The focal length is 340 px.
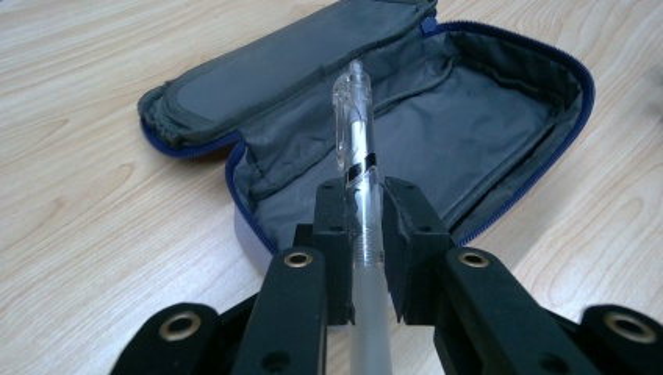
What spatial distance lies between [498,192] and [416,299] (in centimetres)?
13.9

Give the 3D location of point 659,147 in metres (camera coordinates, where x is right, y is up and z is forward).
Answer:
(0.234, 0.028, 0.239)

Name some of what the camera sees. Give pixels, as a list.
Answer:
- clear pen (355, 147)

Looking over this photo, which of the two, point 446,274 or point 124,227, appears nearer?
point 446,274

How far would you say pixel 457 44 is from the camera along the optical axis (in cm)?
25.3

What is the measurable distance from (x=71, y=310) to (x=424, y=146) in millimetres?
215

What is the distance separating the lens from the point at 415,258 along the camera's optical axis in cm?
7.7

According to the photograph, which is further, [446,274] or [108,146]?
[108,146]

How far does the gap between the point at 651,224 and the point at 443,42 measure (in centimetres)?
17.8

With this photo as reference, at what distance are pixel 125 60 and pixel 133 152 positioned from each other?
0.098 meters

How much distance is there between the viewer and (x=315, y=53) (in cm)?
22.2

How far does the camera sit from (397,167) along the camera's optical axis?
0.211m

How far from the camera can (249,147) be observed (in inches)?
7.56

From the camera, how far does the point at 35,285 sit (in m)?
0.171

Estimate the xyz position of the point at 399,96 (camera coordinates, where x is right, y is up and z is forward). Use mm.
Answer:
(49, 64, 237)

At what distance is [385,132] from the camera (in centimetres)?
22.3

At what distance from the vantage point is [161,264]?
0.180 m

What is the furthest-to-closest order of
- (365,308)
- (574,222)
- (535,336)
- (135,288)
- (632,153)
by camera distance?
(632,153) > (574,222) > (135,288) > (365,308) > (535,336)
